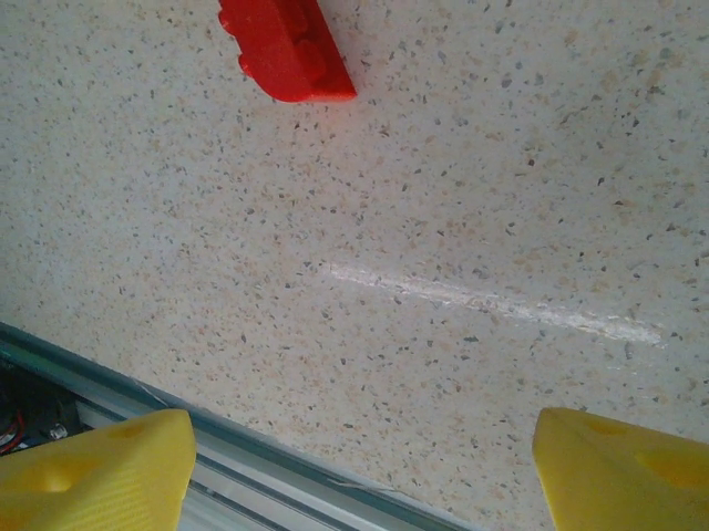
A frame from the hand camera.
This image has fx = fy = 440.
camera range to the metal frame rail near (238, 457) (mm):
280
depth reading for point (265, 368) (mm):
237
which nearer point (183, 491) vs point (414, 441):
point (183, 491)
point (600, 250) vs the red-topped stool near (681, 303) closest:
No red-topped stool in view
